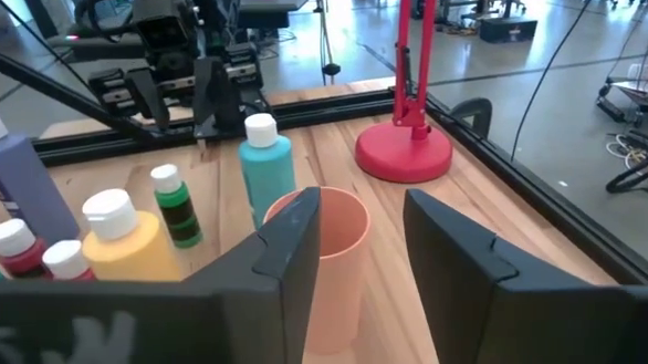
Quick one: lateral offset from the jaws to the white cap seen at (x=107, y=208)? Roughly is fine.

Left by 15 cm.

Quick one: lateral offset from the jaws to the purple bottle seen at (x=17, y=176)? Roughly is fine.

Left by 34 cm.

Quick one: lateral offset from the jaws to the green paint bottle seen at (x=174, y=199)? Roughly is fine.

Left by 18 cm.

Quick one: lateral offset from the jaws to the small blue paint bottle seen at (x=264, y=149)? Roughly is fine.

Left by 7 cm.

